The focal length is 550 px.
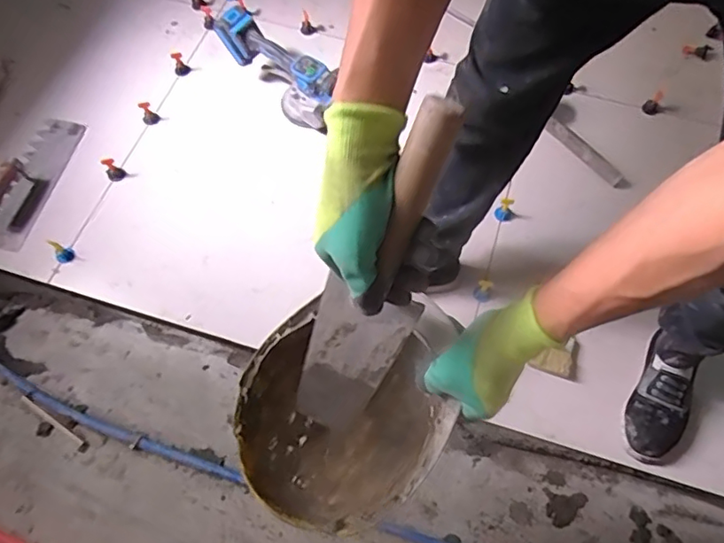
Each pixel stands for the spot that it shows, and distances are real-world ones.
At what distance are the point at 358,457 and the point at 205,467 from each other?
0.409 m

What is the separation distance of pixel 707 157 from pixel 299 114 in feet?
3.014

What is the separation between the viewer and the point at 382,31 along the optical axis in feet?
1.200

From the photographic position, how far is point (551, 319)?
42.7 cm

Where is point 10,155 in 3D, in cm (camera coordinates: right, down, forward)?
(-70.6, -23.2, 113.3)

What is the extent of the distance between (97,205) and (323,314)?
0.769 metres

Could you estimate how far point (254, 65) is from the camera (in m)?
1.232

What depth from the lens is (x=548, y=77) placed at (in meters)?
0.624

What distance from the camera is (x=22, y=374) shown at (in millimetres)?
995

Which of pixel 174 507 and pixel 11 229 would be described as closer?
pixel 174 507

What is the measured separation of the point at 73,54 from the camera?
133.3 centimetres

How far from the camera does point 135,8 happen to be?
1.324 m

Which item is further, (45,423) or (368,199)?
(45,423)

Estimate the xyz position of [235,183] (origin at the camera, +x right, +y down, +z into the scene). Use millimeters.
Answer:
(-262, -181, 1158)

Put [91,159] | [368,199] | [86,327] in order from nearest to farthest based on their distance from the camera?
[368,199] → [86,327] → [91,159]

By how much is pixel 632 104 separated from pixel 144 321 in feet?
3.737

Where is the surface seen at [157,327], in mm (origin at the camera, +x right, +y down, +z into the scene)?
(-381, 105, 1035)

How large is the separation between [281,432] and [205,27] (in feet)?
3.405

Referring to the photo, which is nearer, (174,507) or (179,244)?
(174,507)

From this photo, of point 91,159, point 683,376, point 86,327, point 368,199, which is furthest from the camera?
point 91,159

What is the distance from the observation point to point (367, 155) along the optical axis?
38.7 centimetres

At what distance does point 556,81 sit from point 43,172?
1.013 m

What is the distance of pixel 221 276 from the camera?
1.057 m
